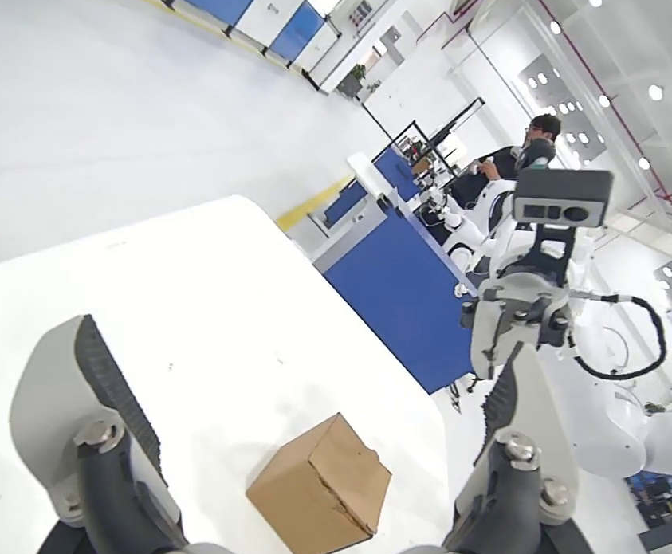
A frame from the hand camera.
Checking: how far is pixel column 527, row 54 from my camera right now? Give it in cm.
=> 646.9 cm.
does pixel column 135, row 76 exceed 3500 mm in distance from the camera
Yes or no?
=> No.
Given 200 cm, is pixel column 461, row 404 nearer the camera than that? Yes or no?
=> No.
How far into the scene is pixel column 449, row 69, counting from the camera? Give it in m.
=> 6.559 m.
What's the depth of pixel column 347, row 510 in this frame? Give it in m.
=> 0.274 m.
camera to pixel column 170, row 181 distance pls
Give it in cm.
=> 190.4 cm.
